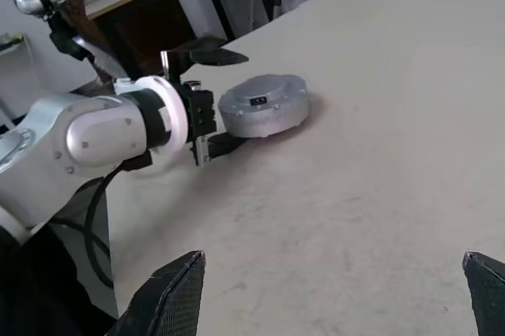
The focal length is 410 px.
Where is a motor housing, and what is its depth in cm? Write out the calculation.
Pixel: (264, 107)
Edges: (222, 120), (307, 91)
Apparent size = sqrt((307 - 222)^2 + (120 - 91)^2) = 90 px
Physical size: about 8.4 cm
Distance from the camera = focal length * physical size / apparent size = 410 * 8.4 / 90 = 38.3 cm
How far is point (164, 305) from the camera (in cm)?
7.8
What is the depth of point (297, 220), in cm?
30.0
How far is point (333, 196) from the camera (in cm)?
30.7
